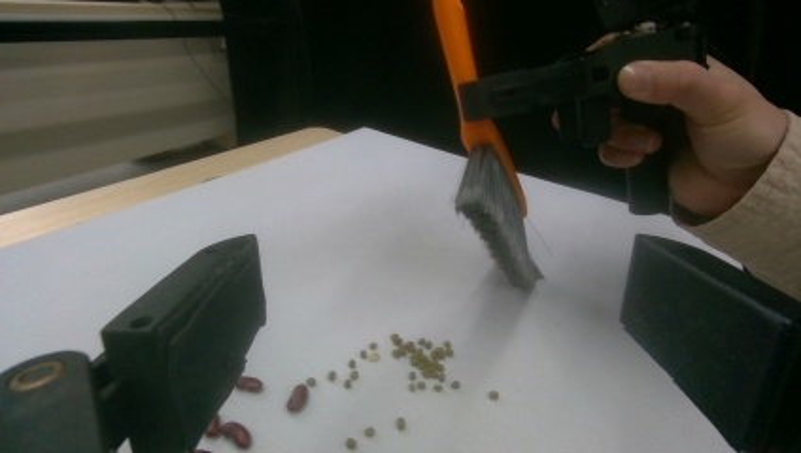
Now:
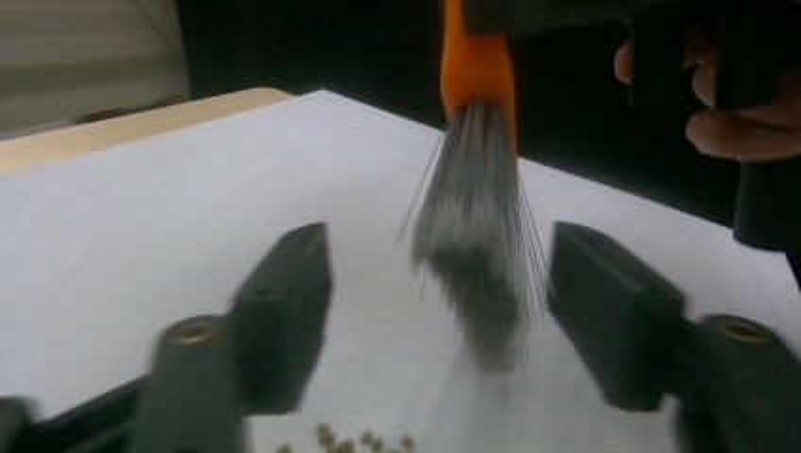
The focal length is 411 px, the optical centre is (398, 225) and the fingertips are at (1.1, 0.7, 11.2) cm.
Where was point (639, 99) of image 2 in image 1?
[565, 137]
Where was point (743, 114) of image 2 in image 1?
[610, 144]
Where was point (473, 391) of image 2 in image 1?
[491, 299]
